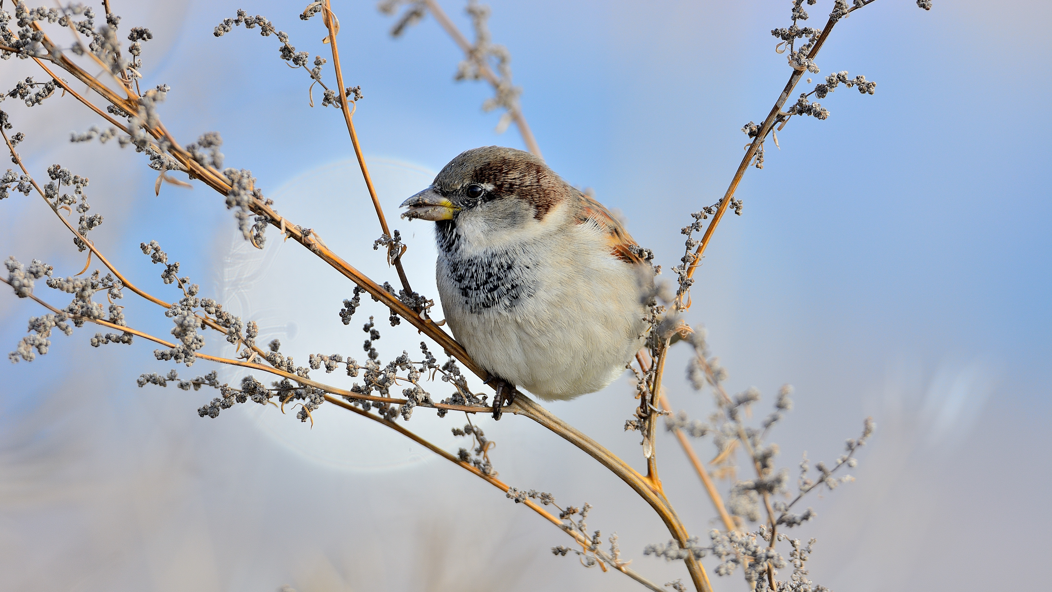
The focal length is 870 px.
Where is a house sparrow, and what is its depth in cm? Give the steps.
Location: (534, 273)
Edges: (452, 159), (610, 380)
Size in pixels = sqrt((610 - 452)**2 + (380 - 159)**2) = 272 px
True size ~ 5.4 cm
Distance = focal length * true size / size in pixels = 870 * 5.4 / 272 = 17.3 cm
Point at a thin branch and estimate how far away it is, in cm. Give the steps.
Location: (756, 148)
Edges: (687, 276), (870, 0)
Size in pixels = sqrt((870 - 687)**2 + (276 - 0)**2) = 331 px
True size ~ 4.7 cm
Distance = focal length * true size / size in pixels = 870 * 4.7 / 331 = 12.4 cm
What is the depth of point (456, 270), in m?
0.177
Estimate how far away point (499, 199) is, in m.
0.178
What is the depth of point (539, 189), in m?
0.181
